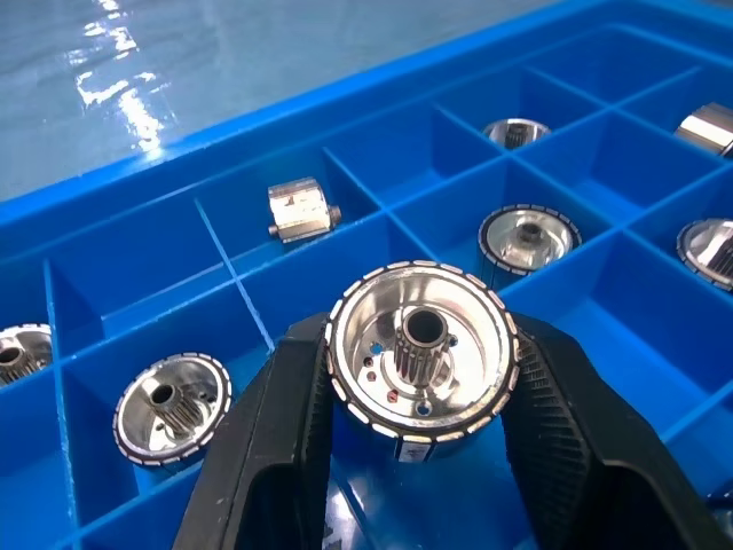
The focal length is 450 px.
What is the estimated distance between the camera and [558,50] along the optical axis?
0.20m

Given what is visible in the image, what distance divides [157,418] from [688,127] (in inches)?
8.18

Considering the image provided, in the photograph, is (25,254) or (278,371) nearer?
(278,371)

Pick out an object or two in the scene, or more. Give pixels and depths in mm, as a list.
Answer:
- metal rollers [420, 366]: 80 mm

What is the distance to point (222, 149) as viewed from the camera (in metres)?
0.15

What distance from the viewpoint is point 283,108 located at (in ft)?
0.52

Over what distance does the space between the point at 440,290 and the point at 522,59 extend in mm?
147

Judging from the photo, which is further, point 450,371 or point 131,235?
point 131,235

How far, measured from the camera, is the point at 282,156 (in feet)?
0.53

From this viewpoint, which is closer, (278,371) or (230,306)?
(278,371)

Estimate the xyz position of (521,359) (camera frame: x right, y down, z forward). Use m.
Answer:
(0.029, 0.015, 0.083)

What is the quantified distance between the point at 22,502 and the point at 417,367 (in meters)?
0.13

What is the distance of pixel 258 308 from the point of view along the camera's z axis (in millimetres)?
141

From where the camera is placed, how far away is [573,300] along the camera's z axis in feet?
0.50

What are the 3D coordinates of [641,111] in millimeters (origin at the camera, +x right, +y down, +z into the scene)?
(112, -66, 179)

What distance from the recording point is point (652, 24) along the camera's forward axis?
0.19 m

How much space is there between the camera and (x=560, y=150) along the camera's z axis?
0.17 metres

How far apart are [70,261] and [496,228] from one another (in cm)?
14.3
